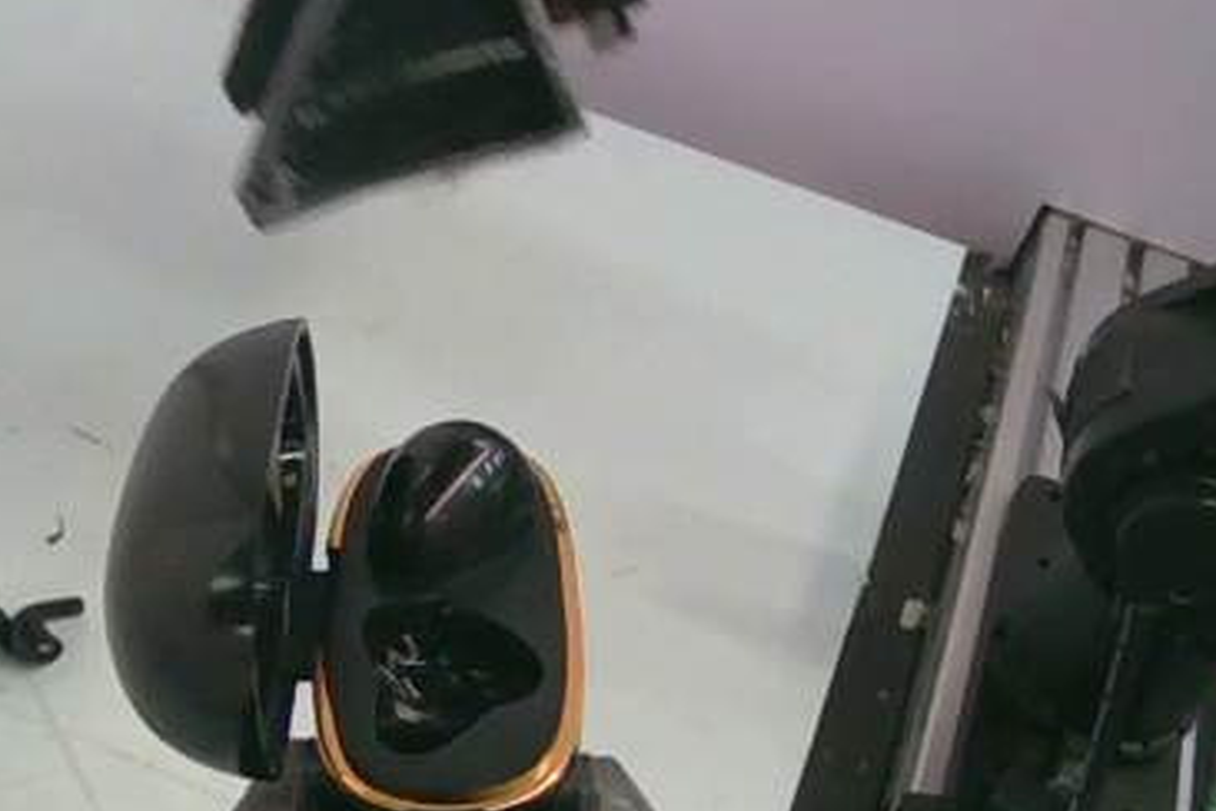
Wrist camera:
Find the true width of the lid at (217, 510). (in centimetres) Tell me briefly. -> In reality, the lid at (217, 510) is 1.6 centimetres wide.
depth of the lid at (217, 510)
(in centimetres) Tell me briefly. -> Along the camera's viewing axis, the lid at (217, 510) is 11.2 centimetres out.
